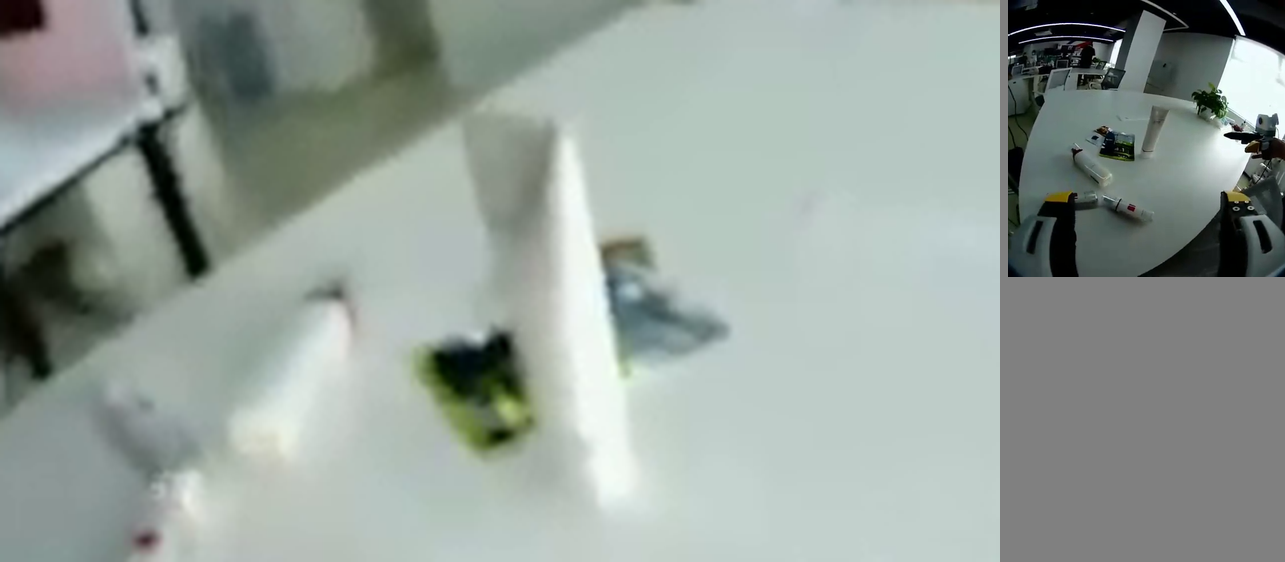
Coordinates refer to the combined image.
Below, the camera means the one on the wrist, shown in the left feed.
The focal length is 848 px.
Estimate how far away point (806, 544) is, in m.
0.312
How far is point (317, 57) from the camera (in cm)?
401.3
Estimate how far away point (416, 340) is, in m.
0.537
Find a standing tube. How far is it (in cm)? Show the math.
Position in the image: (555, 300)
Edges: (503, 316), (609, 294)
Size in the image = sqrt((609 - 503)^2 + (316 - 294)^2) = 108 px
Actual size ≈ 4.6 cm
Depth = focal length * actual size / size in the image = 848 * 4.6 / 108 = 36.1 cm
